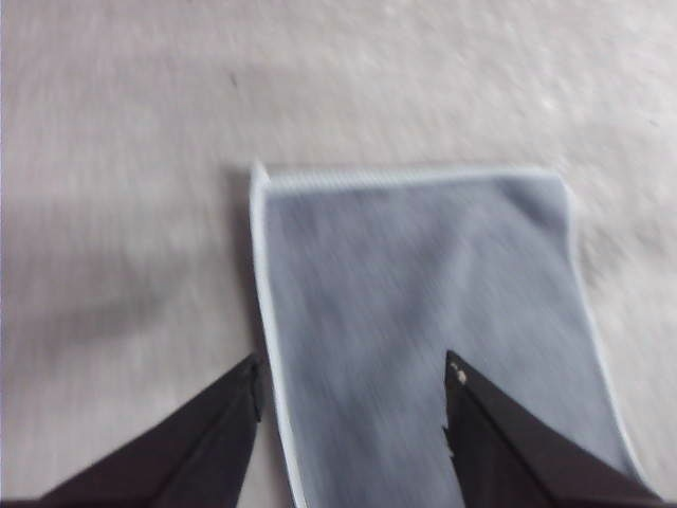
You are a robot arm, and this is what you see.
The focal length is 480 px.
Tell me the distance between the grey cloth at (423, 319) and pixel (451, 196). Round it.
3 inches
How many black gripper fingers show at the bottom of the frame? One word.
Two
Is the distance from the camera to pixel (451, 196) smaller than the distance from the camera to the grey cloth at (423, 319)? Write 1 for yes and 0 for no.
0
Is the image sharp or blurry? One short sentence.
The image is soft and blurry overall, with little fine detail.
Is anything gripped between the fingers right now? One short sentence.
No, the fingers are open and nothing is clamped between them.
